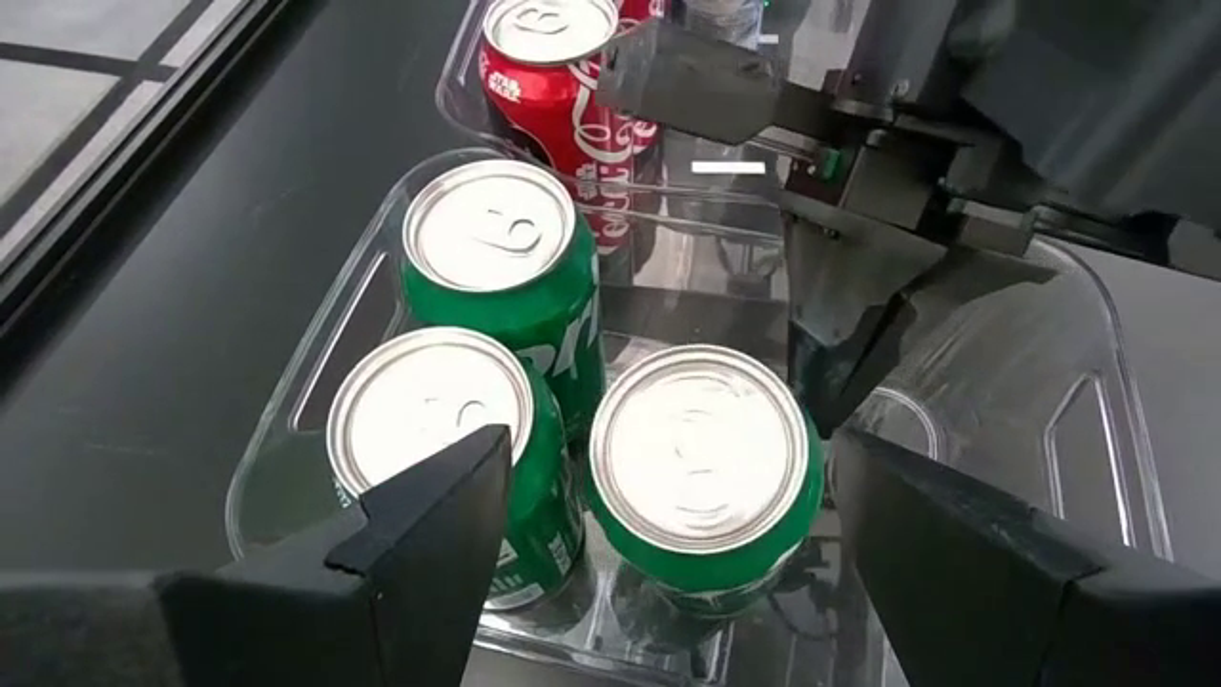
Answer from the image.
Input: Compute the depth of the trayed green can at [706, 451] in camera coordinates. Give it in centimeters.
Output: 15.5 cm.
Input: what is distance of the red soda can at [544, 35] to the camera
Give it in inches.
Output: 9.6 in.
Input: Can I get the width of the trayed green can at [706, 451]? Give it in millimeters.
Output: 61 mm.
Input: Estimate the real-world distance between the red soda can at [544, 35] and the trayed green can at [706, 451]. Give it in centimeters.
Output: 18.1 cm.
